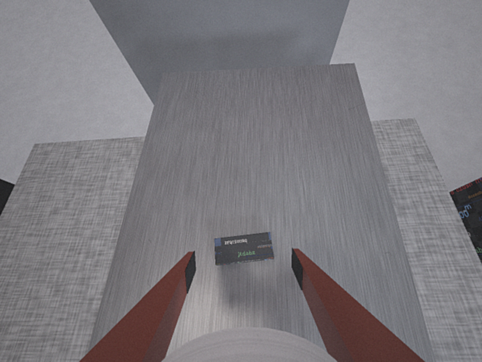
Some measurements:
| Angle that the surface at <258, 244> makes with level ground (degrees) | 0 |
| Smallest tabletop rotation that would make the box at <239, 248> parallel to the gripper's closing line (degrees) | 4 |
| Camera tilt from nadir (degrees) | 25 |
